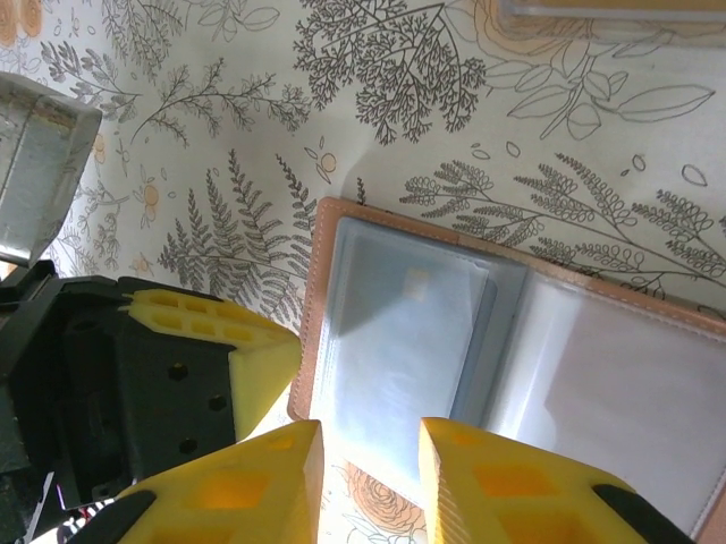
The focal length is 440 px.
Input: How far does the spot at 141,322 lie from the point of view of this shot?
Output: 5.4 inches
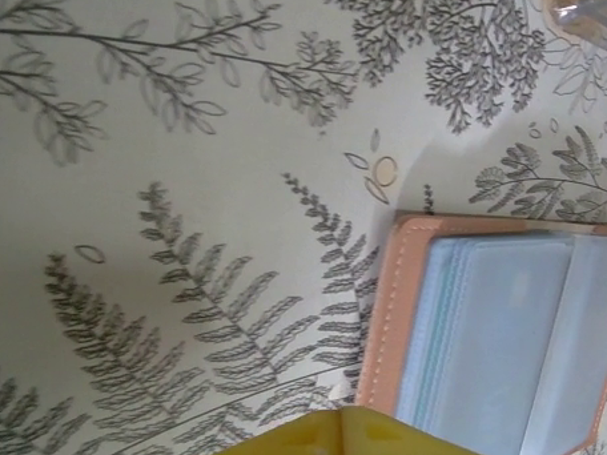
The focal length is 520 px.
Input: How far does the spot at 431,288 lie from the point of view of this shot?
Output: 5.2 inches
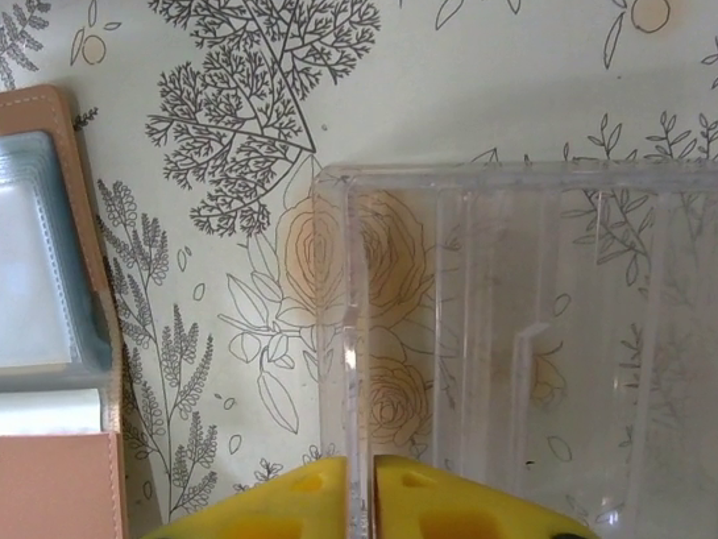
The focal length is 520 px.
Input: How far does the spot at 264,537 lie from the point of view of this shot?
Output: 2.8 inches
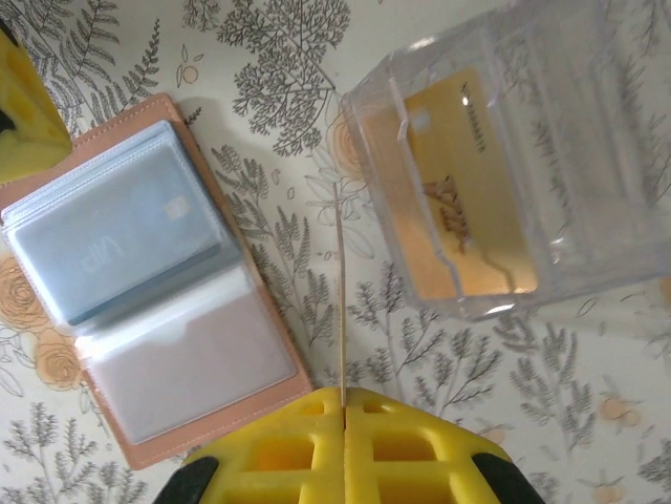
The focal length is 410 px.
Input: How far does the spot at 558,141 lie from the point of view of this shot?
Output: 7.4 inches
